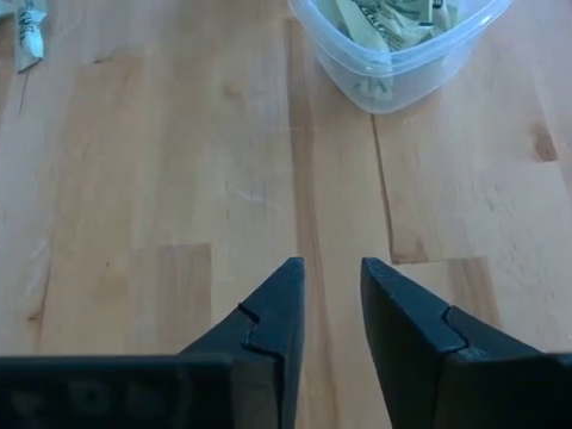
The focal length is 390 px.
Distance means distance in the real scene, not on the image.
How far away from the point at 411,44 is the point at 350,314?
0.407 ft

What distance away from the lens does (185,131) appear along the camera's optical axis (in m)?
0.221

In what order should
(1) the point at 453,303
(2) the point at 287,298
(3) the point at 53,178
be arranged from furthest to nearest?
(3) the point at 53,178, (1) the point at 453,303, (2) the point at 287,298

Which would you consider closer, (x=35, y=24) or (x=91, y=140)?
(x=91, y=140)

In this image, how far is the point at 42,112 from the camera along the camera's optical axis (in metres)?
0.240

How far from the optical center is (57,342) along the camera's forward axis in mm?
194

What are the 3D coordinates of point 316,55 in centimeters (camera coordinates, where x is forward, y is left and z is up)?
(22.3, -1.8, 9.2)

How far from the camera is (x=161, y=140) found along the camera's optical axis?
0.221 meters

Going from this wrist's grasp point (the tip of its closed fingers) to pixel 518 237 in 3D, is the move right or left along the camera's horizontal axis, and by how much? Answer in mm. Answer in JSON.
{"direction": "right", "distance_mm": 93}

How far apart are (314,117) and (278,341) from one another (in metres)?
0.167

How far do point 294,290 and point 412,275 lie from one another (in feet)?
0.364

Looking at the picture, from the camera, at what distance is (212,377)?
1.35 inches

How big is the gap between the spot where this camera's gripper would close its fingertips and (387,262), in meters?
0.080

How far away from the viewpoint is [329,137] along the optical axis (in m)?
0.206

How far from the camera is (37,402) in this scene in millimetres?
36

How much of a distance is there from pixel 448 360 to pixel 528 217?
150 millimetres

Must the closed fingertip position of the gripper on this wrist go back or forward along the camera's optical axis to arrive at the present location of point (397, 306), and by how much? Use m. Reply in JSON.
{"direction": "back", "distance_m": 0.032}

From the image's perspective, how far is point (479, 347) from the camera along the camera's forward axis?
0.197 feet

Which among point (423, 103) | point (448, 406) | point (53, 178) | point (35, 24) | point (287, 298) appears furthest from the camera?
point (35, 24)

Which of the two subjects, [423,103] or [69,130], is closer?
[423,103]

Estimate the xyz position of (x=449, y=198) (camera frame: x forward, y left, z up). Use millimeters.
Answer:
(186, -80, 8)

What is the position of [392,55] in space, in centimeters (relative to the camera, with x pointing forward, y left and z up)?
(14.8, -4.1, 6.2)

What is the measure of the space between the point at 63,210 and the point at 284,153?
0.125m

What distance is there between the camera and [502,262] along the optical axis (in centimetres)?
17.3

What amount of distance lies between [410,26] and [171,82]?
0.457 feet

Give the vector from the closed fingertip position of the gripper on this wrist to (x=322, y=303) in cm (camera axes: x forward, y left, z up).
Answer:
(7.2, -0.2, -2.3)

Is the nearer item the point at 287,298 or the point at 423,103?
the point at 287,298
